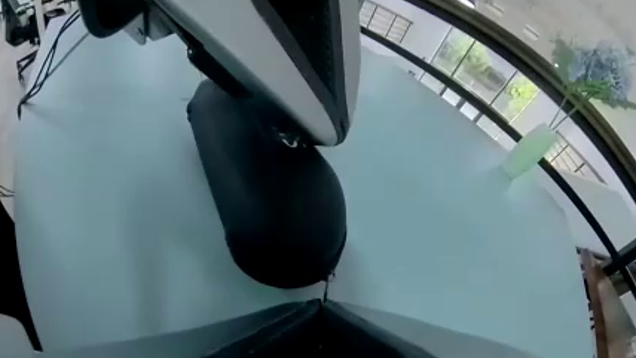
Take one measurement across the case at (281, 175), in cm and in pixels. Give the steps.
Actual size ≈ 6.0 cm
Opposite edges: (213, 197), (326, 161)
Apparent size = √((326 − 213)² + (197 − 161)²) = 119 px
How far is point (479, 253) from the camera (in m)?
0.20
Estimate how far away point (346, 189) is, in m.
0.19
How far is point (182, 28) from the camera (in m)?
0.06
